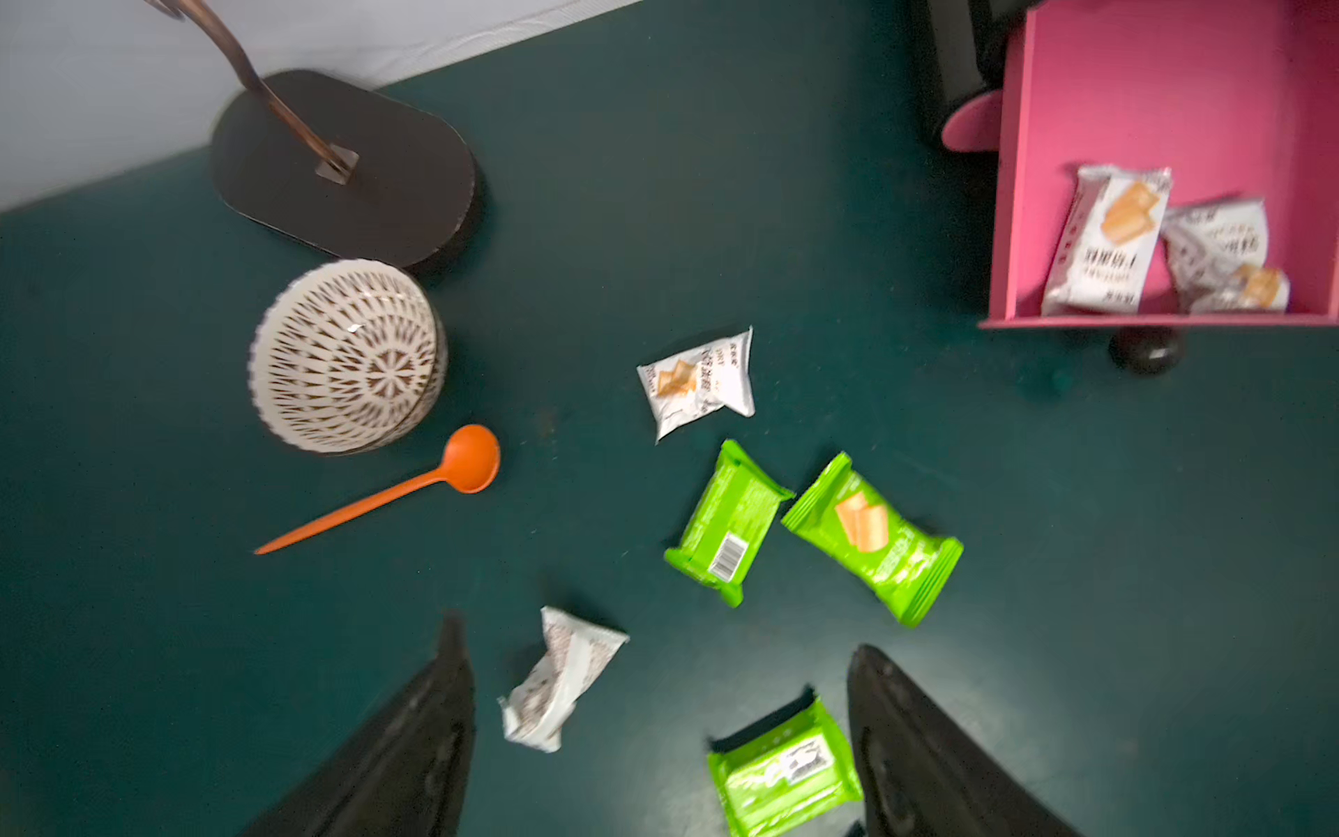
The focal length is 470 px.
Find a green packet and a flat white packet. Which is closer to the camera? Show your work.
Green packet: at (786, 775), depth ≈ 25.3 cm
Flat white packet: at (699, 381), depth ≈ 29.8 cm
Compare the depths: 25.3 < 29.8
Closer to the camera: green packet
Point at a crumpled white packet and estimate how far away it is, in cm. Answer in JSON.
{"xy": [559, 681], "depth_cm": 25.4}
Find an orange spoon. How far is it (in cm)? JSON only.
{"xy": [406, 489], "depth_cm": 30.5}
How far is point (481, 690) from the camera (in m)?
0.288
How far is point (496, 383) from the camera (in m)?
0.326
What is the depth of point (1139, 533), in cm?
28.3
